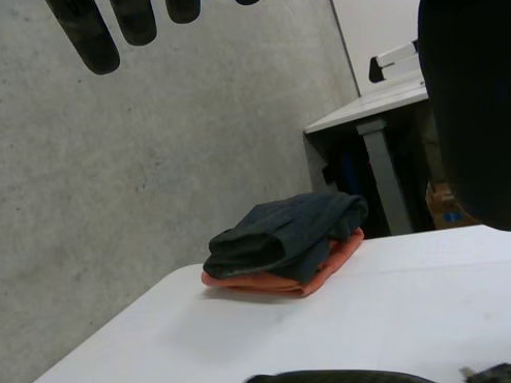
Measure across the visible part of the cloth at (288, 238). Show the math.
Actual size ~ 21.8 cm
Endpoints: (213, 238), (348, 238)
Apparent size = 348 - 213 = 135 px
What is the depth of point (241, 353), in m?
0.512
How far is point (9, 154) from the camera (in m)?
0.685
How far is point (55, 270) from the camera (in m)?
0.710
